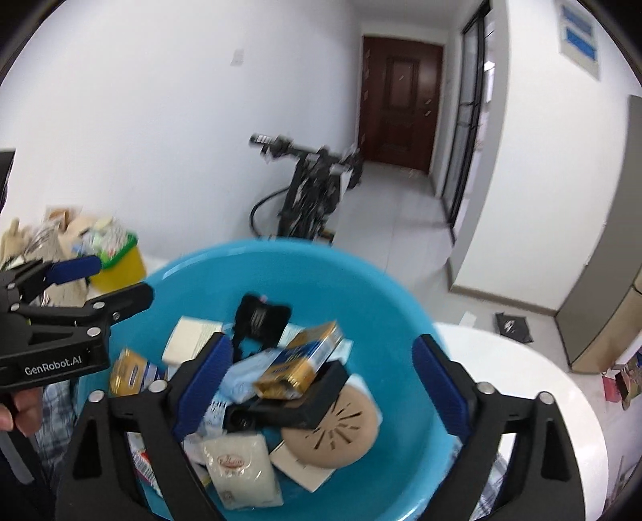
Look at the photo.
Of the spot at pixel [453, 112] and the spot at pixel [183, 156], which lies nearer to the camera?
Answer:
spot at pixel [183, 156]
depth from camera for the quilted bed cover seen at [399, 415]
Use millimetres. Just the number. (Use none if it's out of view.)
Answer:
none
